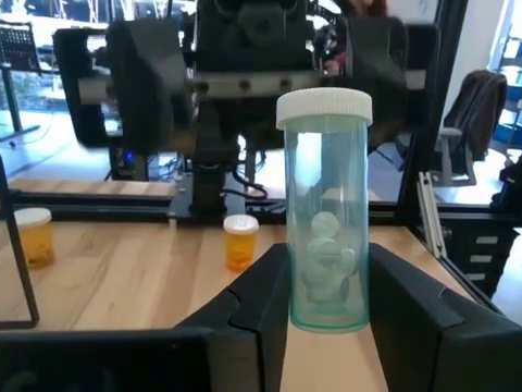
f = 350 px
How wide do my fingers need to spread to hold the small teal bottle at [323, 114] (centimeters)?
about 2.2 cm
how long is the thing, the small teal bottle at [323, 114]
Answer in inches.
about 2.6 in
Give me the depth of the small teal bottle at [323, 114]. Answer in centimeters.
about 9.4 cm
